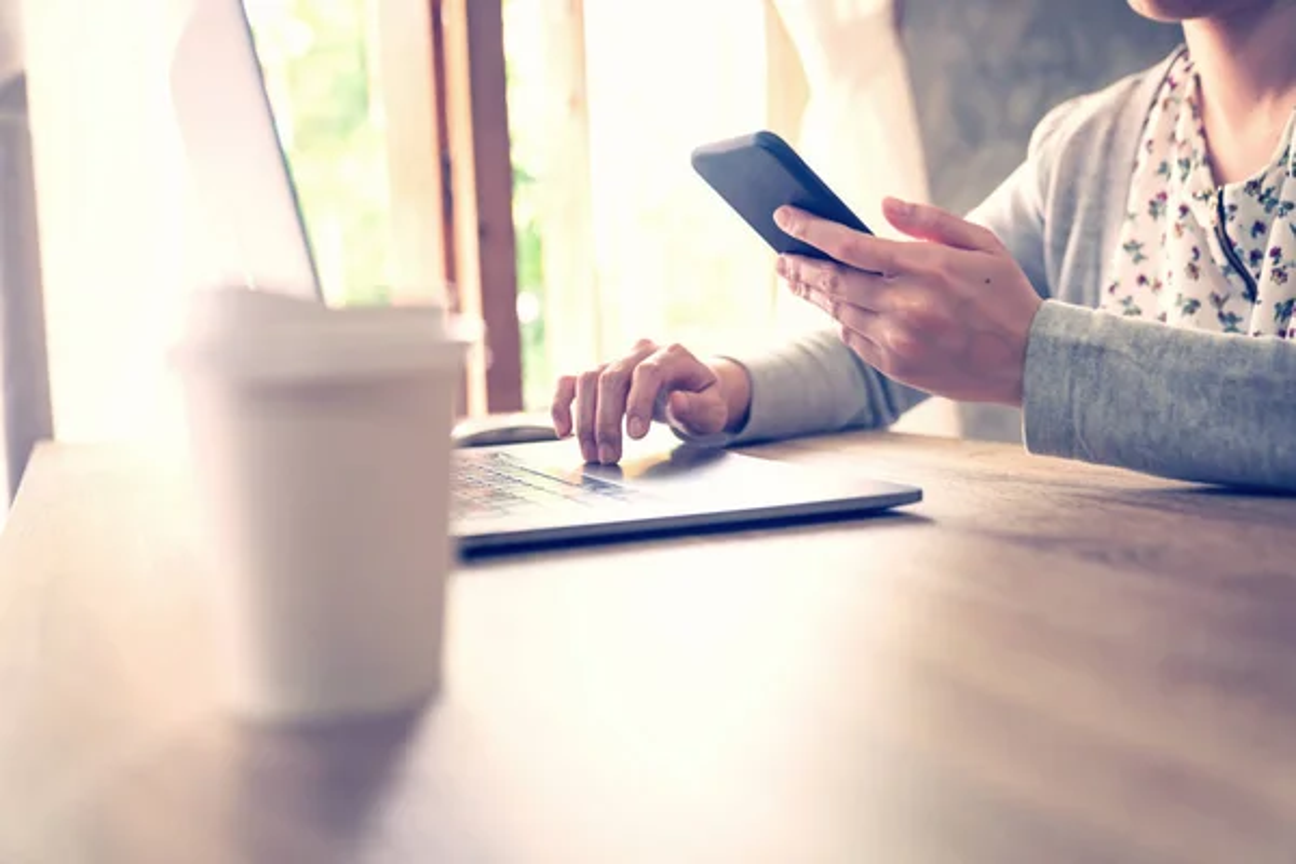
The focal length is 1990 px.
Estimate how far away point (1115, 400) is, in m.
0.967
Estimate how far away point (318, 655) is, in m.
0.622
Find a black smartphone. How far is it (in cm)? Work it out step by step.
Location: (770, 186)
Opposite edges: (698, 147), (871, 232)
Size in the image = √((871 − 698)² + (232 − 147)²) = 193 px
True size ≈ 9.7 cm
Distance = focal length × true size ÷ size in the image = 1990 × 9.7 ÷ 193 = 100.0 cm
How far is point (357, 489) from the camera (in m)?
0.613
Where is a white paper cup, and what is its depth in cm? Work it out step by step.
Location: (322, 497)
Opposite edges: (305, 303), (340, 718)
Size in the image = √((340 − 305)² + (718 − 303)²) = 416 px
True size ≈ 12.9 cm
Distance = focal length × true size ÷ size in the image = 1990 × 12.9 ÷ 416 = 61.7 cm
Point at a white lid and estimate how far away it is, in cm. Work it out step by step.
Location: (314, 338)
Opposite edges: (182, 335), (476, 340)
Size in the image = √((476 − 182)² + (340 − 335)²) = 294 px
True size ≈ 8.9 cm
Distance = focal length × true size ÷ size in the image = 1990 × 8.9 ÷ 294 = 60.2 cm
